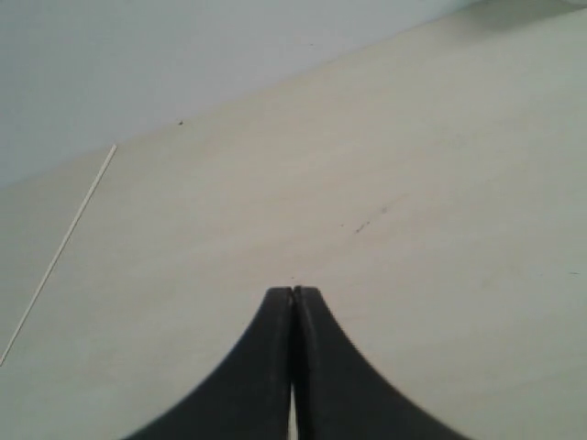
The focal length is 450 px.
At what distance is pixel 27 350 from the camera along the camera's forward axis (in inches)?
16.48

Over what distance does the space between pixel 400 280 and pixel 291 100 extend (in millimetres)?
348

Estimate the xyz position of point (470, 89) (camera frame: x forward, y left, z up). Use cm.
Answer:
(45.7, -18.0, 11.1)

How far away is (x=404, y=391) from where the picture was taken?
0.844 ft

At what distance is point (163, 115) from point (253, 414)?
0.657 meters

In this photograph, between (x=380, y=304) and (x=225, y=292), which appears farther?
(x=225, y=292)

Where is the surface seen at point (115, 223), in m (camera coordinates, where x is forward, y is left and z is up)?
(0.532, 0.207, -0.028)

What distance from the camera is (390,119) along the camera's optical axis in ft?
1.545

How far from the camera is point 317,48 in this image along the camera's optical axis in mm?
621

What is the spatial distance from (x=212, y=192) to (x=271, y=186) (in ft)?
0.252

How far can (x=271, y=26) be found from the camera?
1.963 ft

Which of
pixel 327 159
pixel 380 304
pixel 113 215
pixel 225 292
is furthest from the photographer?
pixel 113 215

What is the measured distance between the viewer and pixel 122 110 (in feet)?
2.183

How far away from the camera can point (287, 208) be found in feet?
1.398

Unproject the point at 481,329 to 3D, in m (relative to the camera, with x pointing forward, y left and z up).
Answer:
(0.267, -0.111, -0.076)

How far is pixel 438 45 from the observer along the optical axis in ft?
1.814

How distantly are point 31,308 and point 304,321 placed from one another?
1.532ft

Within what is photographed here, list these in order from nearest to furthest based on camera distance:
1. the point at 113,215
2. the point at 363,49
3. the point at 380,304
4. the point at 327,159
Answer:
the point at 380,304 < the point at 327,159 < the point at 113,215 < the point at 363,49

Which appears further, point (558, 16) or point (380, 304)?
point (558, 16)

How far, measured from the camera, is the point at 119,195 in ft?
1.903

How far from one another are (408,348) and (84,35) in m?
0.553

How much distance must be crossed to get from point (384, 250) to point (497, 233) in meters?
0.078

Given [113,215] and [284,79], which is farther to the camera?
[284,79]
